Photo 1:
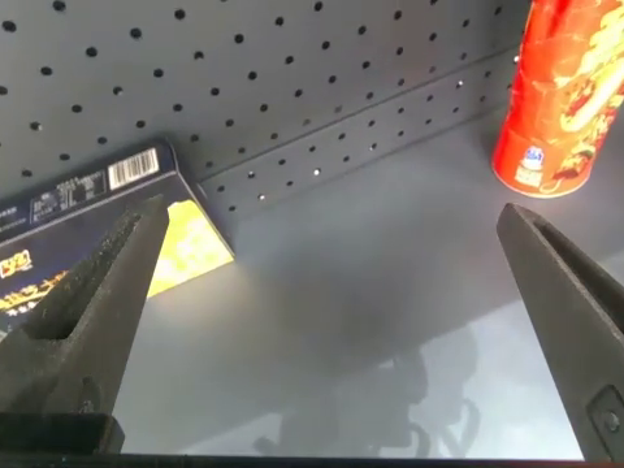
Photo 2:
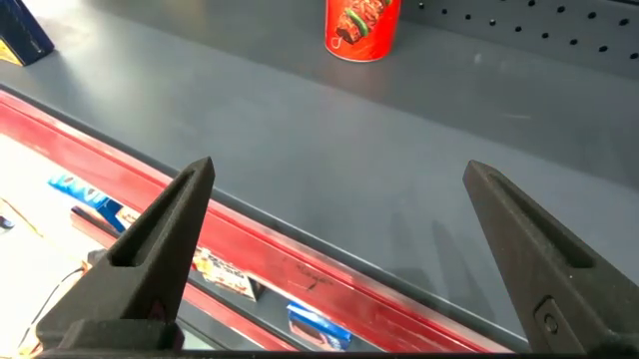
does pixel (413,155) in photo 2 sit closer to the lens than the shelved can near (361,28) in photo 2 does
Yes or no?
yes

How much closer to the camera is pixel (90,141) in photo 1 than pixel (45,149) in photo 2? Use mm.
38

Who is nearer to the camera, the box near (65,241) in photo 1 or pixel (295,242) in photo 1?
box near (65,241) in photo 1

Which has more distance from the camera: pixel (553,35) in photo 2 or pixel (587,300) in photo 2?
pixel (553,35) in photo 2

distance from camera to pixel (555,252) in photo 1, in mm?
99

